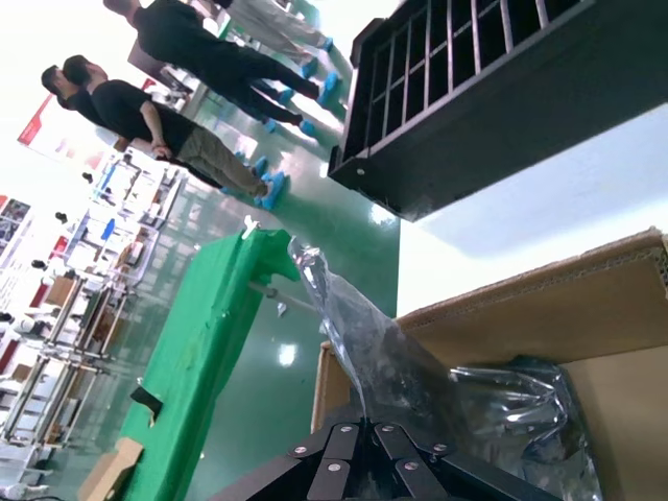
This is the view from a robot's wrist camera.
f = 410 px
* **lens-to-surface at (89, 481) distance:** 126.6 centimeters
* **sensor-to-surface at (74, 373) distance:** 570.1 centimeters
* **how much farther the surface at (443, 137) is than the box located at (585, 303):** 21.0 centimeters
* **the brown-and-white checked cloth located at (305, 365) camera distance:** no brown-and-white checked cloth in this image
